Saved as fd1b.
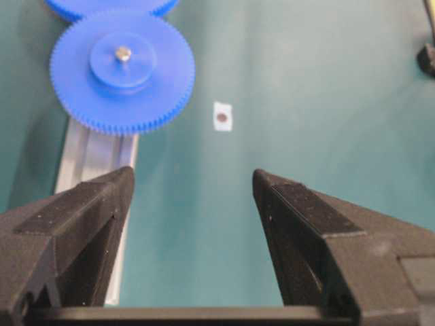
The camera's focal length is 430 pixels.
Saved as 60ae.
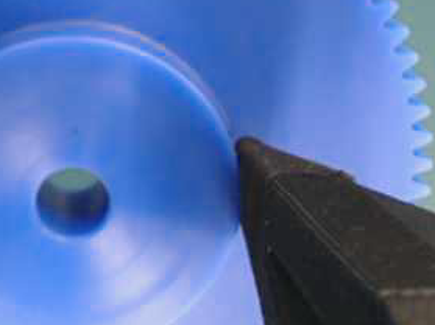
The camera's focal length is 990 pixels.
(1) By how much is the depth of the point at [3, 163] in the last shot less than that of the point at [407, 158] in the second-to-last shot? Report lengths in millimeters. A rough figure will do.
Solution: 301
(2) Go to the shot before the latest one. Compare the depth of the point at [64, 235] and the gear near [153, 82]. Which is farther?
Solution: gear near [153, 82]
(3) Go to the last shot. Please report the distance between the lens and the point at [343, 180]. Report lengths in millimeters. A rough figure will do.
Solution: 136
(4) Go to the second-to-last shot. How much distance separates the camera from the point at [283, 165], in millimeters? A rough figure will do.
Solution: 431
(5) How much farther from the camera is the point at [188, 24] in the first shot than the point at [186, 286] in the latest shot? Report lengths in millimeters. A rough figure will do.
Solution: 326
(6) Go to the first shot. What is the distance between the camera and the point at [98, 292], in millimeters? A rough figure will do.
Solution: 127
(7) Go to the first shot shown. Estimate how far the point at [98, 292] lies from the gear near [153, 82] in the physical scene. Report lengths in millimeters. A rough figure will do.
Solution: 267
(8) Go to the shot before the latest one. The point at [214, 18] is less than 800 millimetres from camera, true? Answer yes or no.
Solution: Yes
